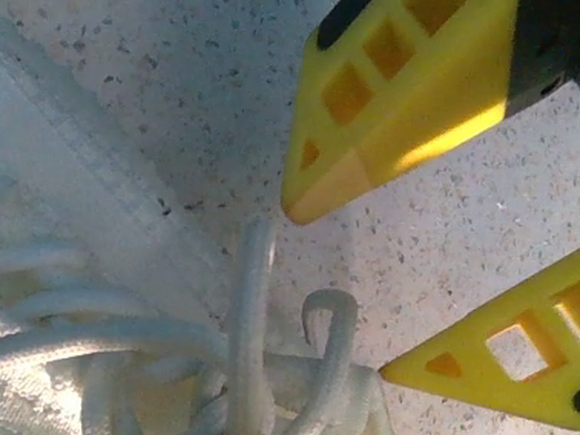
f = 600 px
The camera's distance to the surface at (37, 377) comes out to 10.0 cm.
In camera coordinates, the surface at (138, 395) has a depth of 10.5 cm.
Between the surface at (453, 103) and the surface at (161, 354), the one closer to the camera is the surface at (161, 354).
